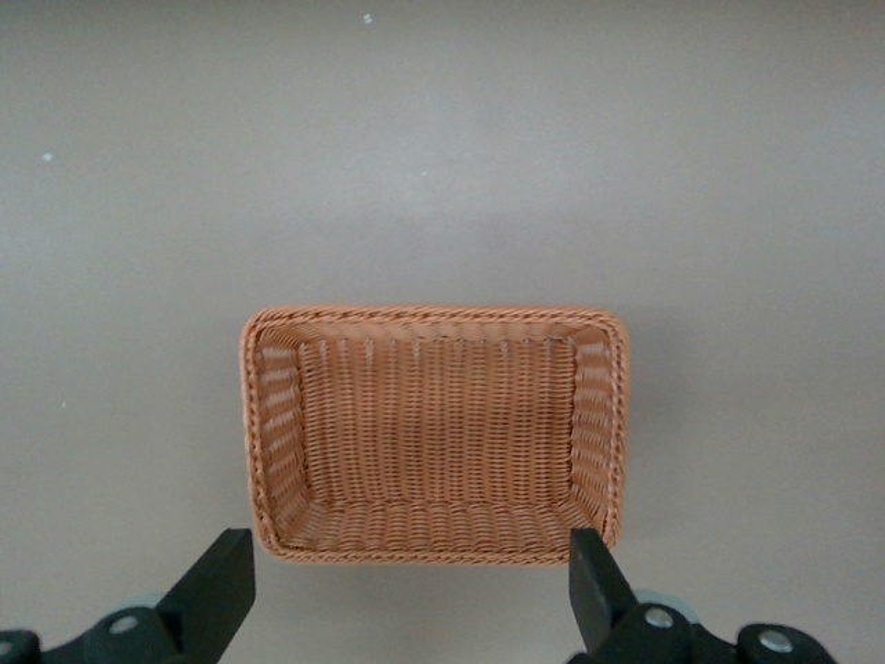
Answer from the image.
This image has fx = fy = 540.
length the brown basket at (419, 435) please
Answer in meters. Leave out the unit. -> 0.340
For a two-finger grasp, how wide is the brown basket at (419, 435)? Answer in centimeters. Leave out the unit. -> 23.7
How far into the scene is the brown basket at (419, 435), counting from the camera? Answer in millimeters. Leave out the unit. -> 540
